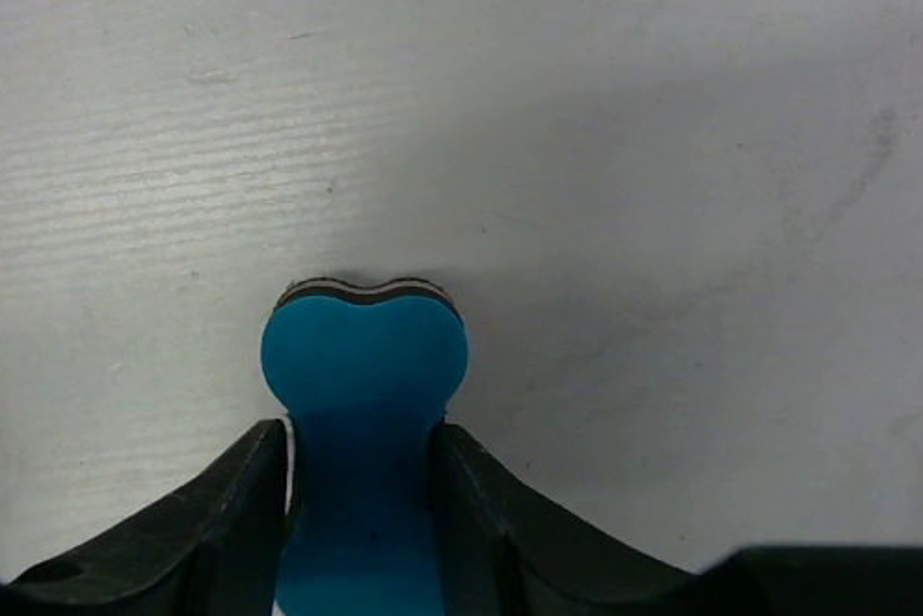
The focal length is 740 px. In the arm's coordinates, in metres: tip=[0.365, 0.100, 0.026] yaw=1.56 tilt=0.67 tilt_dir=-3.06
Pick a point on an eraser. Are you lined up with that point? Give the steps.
Eraser: at (363, 451)
Spot straight below the gripper: (344, 426)
Gap right in the image ~ 0.005 m
Gap up in the image ~ -0.001 m
Image right, in the arm's axes = (cos(yaw), sin(yaw)) = (cos(1.56), sin(1.56)) = (0.011, 1.000)
Image up, in the arm's axes = (-sin(yaw), cos(yaw)) = (-1.000, 0.011)
Move = gap right * image right + gap up * image up = 0.005 * (0.011, 1.000) + (-0.001) * (-1.000, 0.011) = (0.001, 0.005) m
Goal = tip + move = (0.365, 0.100) + (0.001, 0.005) = (0.366, 0.105) m
Distance to move = sqrt(0.001**2 + 0.005**2) = 0.005 m
Lined up (within 0.02 m)? 0.005 < 0.02, so yes
